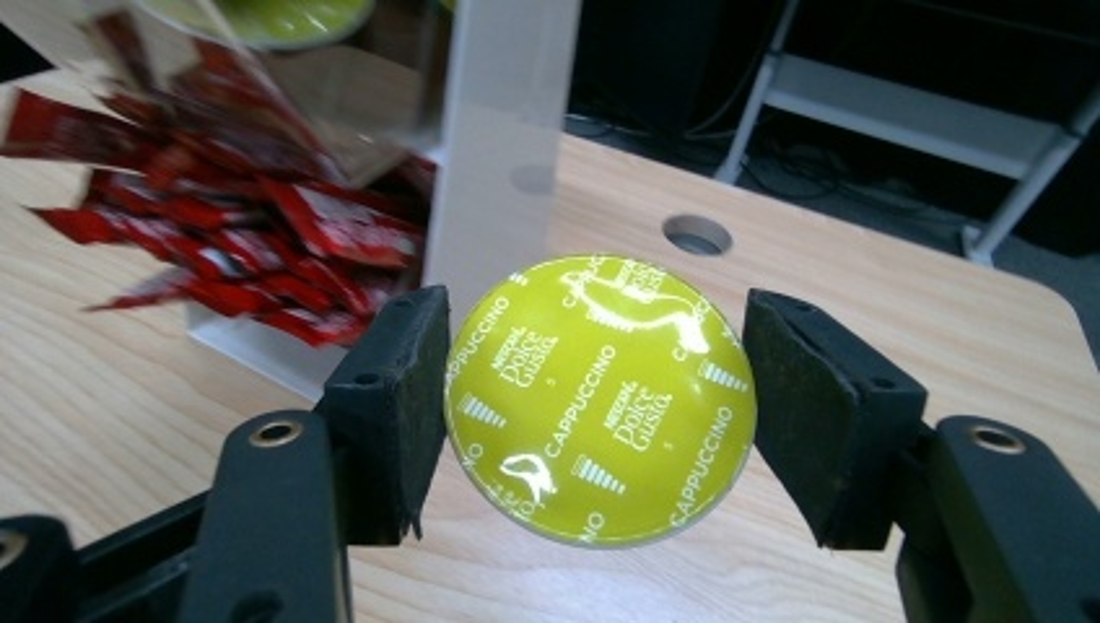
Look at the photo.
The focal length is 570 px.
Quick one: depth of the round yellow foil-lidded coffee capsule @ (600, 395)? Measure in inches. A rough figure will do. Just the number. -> 4
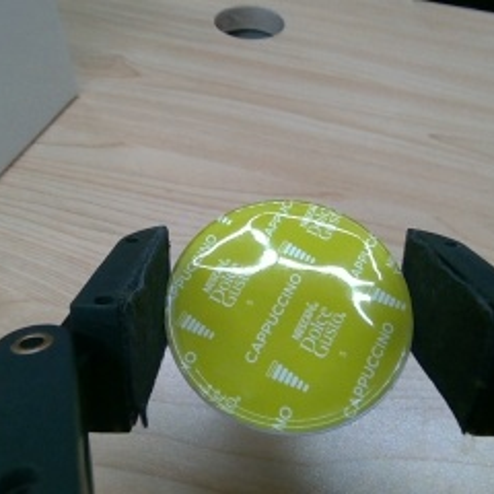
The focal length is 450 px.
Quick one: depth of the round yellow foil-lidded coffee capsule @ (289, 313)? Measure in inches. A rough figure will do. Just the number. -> 4
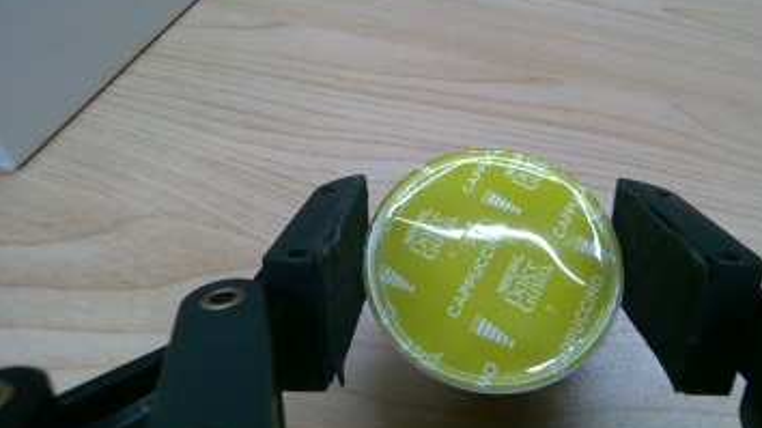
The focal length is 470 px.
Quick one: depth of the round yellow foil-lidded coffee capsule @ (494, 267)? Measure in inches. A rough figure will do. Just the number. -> 4
